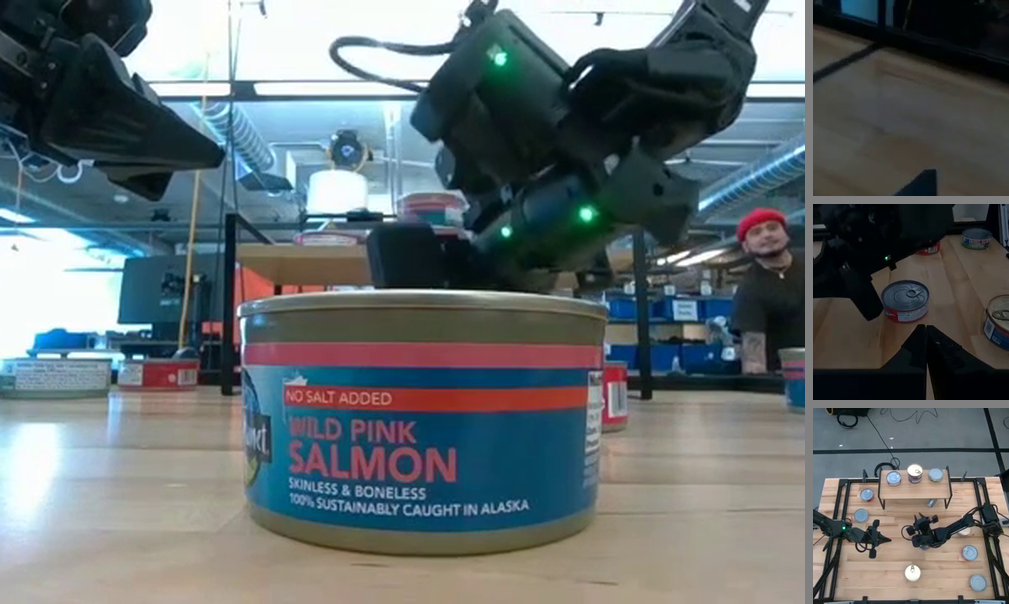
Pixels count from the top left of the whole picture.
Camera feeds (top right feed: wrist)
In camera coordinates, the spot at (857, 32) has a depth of 45.3 cm.
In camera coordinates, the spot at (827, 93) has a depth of 32.0 cm.
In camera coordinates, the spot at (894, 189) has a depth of 21.8 cm.
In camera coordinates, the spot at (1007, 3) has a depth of 294.5 cm.
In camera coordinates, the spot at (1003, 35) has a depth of 294.3 cm.
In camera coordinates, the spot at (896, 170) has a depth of 23.5 cm.
